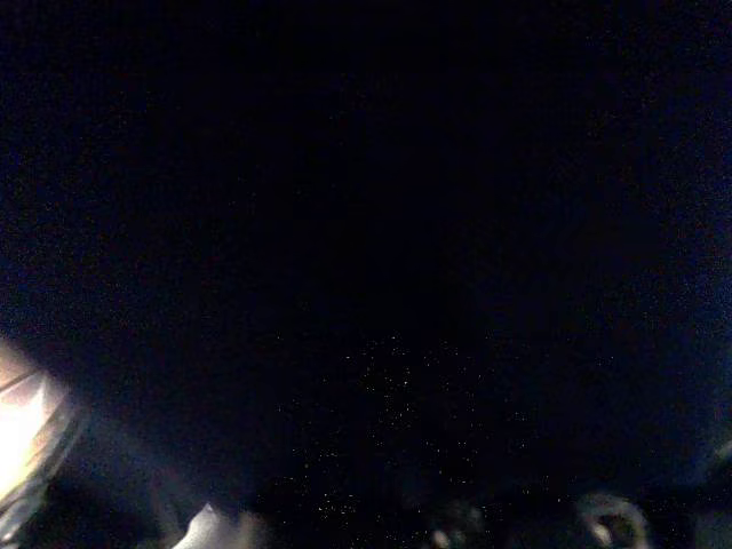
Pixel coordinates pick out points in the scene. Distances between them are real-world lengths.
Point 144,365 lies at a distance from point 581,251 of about 7.4 cm.
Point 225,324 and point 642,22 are 7.3 cm apart.
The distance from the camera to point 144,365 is 7.7 cm.
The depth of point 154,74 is 6.1 cm.
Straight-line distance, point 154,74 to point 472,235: 5.0 cm.
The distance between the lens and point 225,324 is 7.5 cm.
